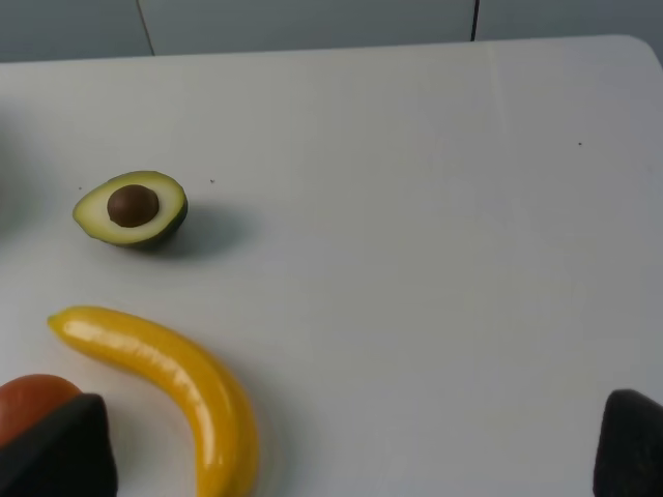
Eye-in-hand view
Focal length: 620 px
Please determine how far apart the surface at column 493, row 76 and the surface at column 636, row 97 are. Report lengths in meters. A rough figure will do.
I get 0.13 m.
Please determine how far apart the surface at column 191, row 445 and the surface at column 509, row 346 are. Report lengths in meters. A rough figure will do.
I get 0.21 m.
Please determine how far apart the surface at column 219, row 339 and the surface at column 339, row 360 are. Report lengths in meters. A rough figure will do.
I get 0.09 m.
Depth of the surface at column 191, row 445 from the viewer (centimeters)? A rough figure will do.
About 38 cm.
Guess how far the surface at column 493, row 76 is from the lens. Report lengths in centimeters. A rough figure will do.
Roughly 61 cm.
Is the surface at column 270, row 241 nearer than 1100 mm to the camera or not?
Yep
